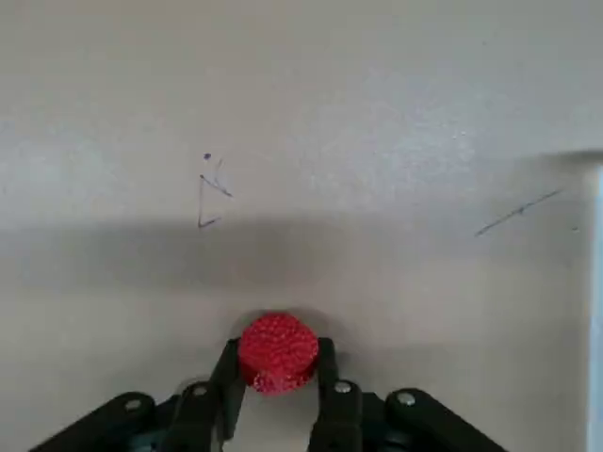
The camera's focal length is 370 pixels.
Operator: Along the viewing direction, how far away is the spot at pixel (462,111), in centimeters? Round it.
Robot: approx. 15 cm
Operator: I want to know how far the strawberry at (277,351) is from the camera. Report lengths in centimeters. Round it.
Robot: approx. 13 cm
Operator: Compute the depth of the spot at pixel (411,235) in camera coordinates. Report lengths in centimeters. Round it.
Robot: approx. 15 cm
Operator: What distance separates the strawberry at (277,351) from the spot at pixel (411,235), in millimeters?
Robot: approx. 73 mm
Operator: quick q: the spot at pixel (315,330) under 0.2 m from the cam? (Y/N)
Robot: Y
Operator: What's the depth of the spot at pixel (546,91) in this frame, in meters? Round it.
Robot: approx. 0.15 m
